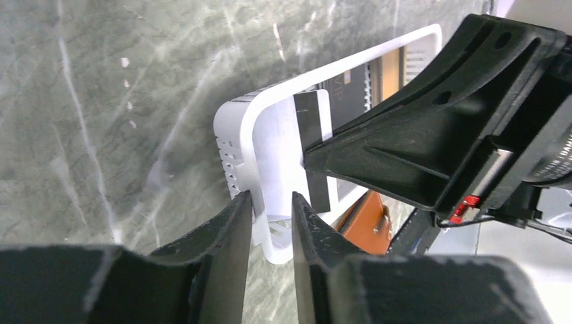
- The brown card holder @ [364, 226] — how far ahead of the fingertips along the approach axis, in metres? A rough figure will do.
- 0.07 metres.
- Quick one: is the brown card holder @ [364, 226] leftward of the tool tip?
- No.
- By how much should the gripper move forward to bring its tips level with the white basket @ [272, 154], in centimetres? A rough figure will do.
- 4 centimetres.
